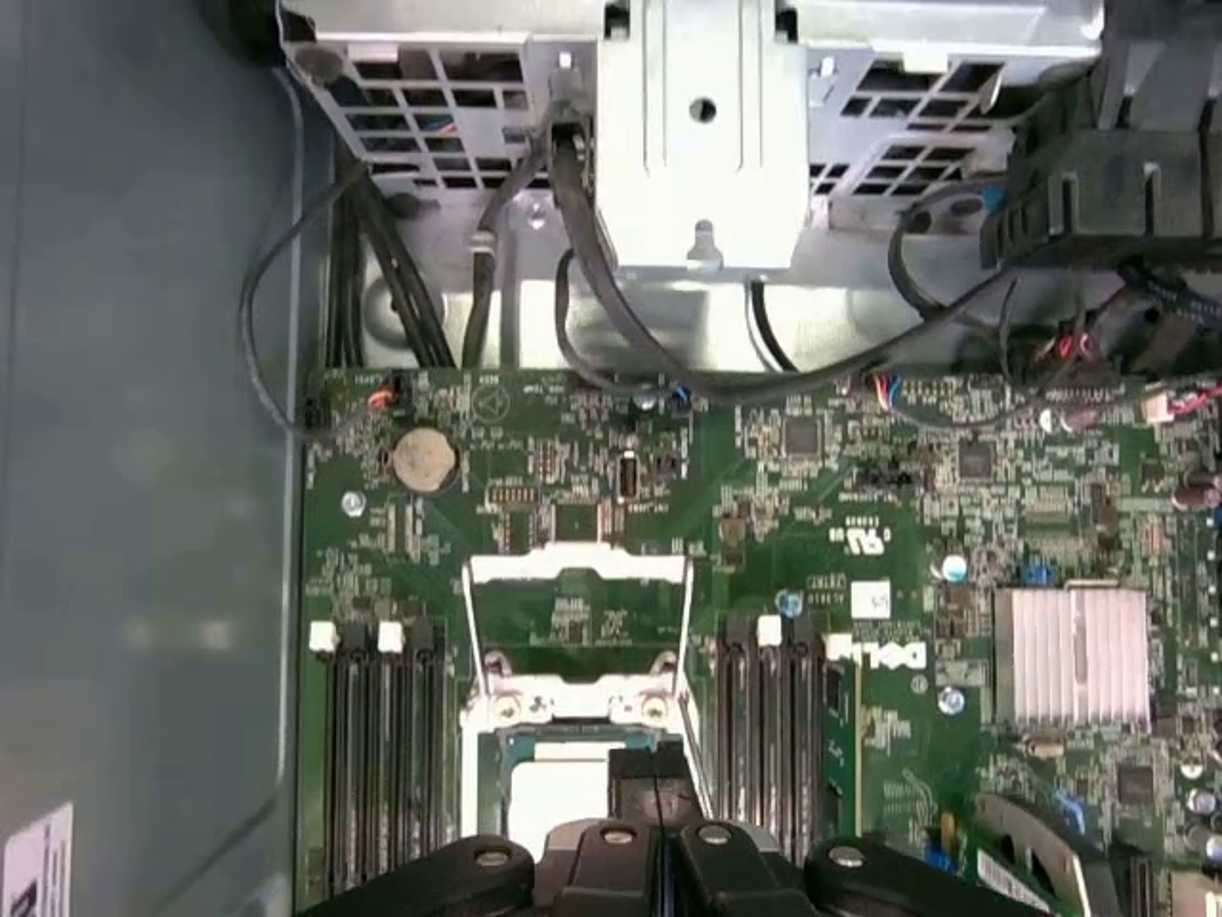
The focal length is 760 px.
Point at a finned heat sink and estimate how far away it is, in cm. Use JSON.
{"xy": [1070, 652], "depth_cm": 23.8}
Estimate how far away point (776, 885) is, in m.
0.091
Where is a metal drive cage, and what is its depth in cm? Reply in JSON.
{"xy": [697, 115], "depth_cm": 17.4}
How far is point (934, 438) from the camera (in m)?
0.251
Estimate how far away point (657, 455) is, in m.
0.247
